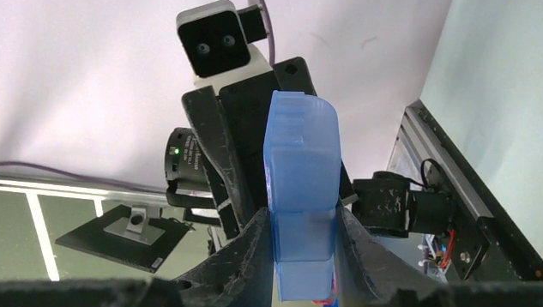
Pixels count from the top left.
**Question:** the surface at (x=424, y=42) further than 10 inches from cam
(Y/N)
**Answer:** Y

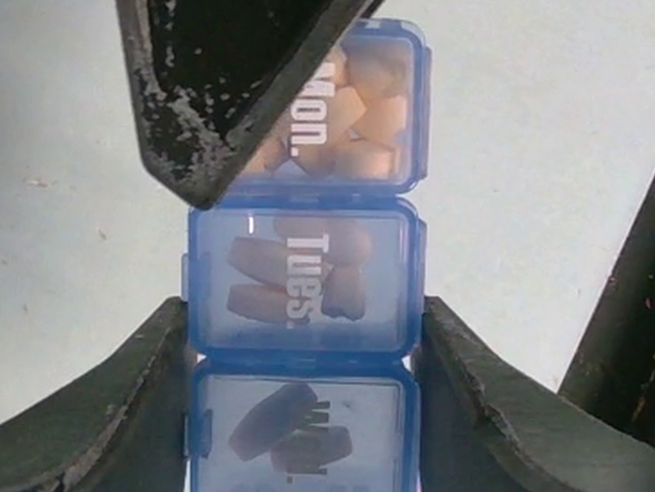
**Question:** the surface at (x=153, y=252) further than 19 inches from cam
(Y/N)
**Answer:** N

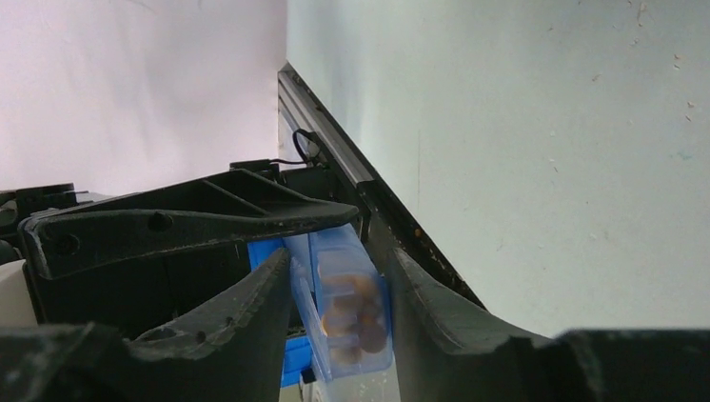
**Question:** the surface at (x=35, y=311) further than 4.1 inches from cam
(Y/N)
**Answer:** Y

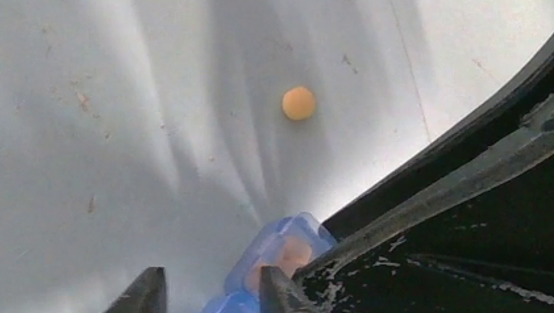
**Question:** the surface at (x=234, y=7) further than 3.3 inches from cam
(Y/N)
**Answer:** Y

